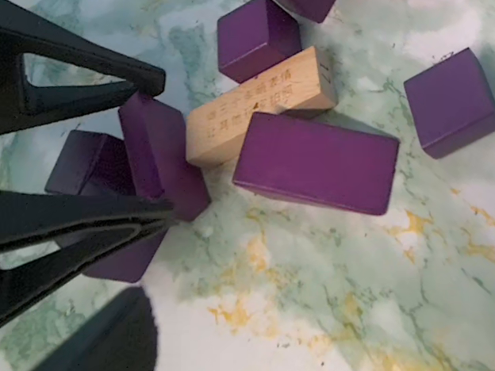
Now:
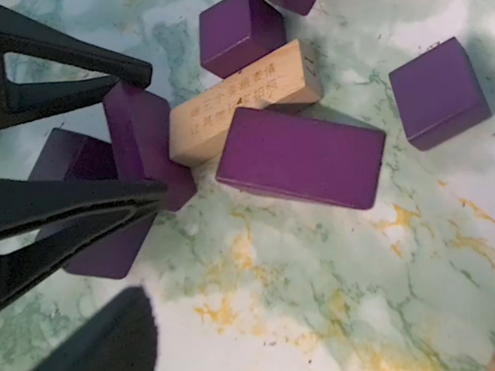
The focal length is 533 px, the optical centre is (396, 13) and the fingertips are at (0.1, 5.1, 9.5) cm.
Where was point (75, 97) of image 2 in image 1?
[92, 100]
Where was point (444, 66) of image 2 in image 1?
[458, 76]
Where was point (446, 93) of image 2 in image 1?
[460, 102]
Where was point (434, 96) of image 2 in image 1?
[448, 105]
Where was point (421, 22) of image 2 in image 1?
[435, 32]
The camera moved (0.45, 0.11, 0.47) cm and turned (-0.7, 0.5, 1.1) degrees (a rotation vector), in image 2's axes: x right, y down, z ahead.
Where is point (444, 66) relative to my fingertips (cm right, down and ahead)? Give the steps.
In image 1: (458, 76)
Lens distortion: small
With the camera's turn undone = (458, 76) rotated by (0.7, -0.5, -1.1) degrees = (454, 68)
Disparity in x = 454 − 444 = 10 px
Pixels from centre = 454 − 396 = 58 px
Depth = (focal length × move right − pixels from centre × move ahead) / disparity = (533 × 0.45 − 58 × 0.47) / 10 = (239.85 − 27.26) / 10 = 212.59 / 10 = 21.3 cm
Right of the camera = (x − centre x) × depth / focal length = (444 − 396) × 21.3 / 533 = 1.9 cm
Down from the camera = (y − centre y) × depth / focal length = (66 − 13) × 21.3 / 533 = 2.1 cm
Offset = (right, down, depth) − fingertips = (1.9, 2.1, 21.3) − (0.1, 5.1, 9.5) = (1.8, -3.0, 11.8) cm
Between the fingers? no
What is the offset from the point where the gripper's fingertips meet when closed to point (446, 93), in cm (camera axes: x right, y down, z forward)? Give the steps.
In image 1: (460, 102)
Lens distortion: small
With the camera's turn undone = (460, 102) rotated by (0.7, -0.5, -1.1) degrees = (457, 94)
Disparity in x = 457 − 446 = 11 px
Pixels from centre = 457 − 396 = 61 px
Depth = (focal length × move right − pixels from centre × move ahead) / disparity = (533 × 0.45 − 61 × 0.47) / 11 = (239.85 − 28.67) / 11 = 211.18 / 11 = 19.2 cm
Right of the camera ≈ 1.8 cm
Down from the camera ≈ 2.7 cm
Offset = (right, down, depth) − fingertips = (1.8, 2.7, 19.2) − (0.1, 5.1, 9.5) = (1.7, -2.4, 9.7) cm
Between the fingers? no
